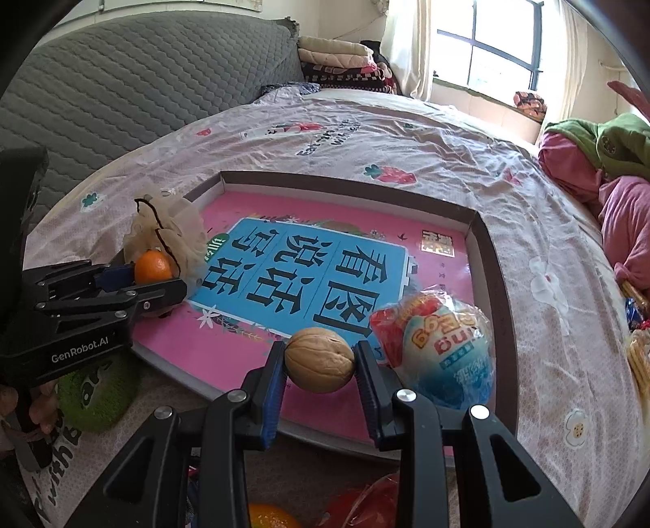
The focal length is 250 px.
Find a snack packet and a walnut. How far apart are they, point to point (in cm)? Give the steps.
Snack packet: at (443, 349), depth ~ 9.1 cm
Walnut: at (319, 360), depth ~ 10.2 cm
Gap in the image plane ~ 5.1 cm
Depth gap = 10.2 - 9.1 = 1.1 cm
Distance = sqrt(gap in the image plane**2 + depth gap**2) = sqrt(5.1**2 + 1.1**2) = 5.2 cm
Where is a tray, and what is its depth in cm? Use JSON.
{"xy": [494, 260], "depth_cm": 16.0}
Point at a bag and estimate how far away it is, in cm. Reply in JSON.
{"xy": [171, 232], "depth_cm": 15.8}
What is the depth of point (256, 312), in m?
0.162
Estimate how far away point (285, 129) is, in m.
0.448
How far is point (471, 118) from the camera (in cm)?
94.3
